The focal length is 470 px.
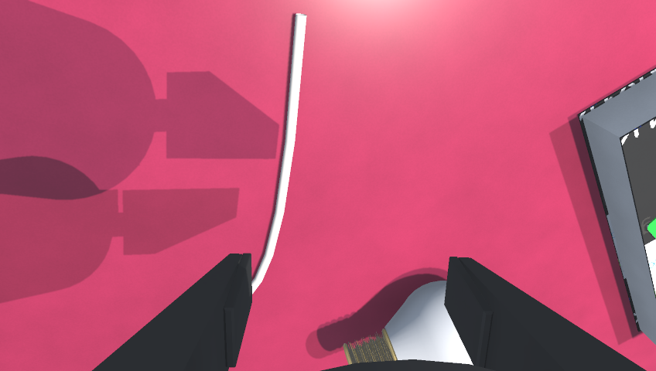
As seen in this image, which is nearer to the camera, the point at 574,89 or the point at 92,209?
the point at 92,209

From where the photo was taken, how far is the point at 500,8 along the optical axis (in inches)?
8.24

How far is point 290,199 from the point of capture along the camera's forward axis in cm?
23.6

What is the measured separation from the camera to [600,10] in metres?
0.220

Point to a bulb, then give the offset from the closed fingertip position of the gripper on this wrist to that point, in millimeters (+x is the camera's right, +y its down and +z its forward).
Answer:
(415,332), offset (41, 53, 121)

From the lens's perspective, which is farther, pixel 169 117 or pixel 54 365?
pixel 54 365

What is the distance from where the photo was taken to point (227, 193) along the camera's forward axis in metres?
0.227

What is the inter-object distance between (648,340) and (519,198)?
0.208m

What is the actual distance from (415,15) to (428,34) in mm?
11

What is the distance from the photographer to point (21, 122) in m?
0.192

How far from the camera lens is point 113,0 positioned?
17.7cm

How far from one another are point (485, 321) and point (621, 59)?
0.650 ft

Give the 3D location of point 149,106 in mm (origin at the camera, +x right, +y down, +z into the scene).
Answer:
(-75, -34, 199)

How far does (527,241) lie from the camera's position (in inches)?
11.26

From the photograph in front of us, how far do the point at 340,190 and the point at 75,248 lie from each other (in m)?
0.131

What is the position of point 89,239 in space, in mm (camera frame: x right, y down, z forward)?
(-114, 26, 224)

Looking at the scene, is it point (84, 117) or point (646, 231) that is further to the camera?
point (646, 231)

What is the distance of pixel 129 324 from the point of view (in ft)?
0.836
